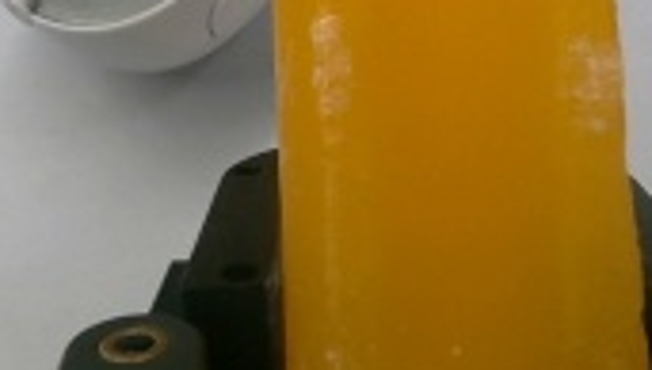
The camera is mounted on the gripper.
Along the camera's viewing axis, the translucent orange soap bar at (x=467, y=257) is 7.5 cm out.
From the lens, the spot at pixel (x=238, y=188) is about 10.5 cm away.
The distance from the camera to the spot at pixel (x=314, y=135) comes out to 7.8 cm.
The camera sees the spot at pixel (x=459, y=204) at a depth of 7.6 cm.
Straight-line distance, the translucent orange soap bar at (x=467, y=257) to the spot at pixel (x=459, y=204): 0.5 cm.
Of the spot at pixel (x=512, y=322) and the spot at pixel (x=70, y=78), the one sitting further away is the spot at pixel (x=70, y=78).
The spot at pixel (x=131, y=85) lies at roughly 25.9 cm from the camera.
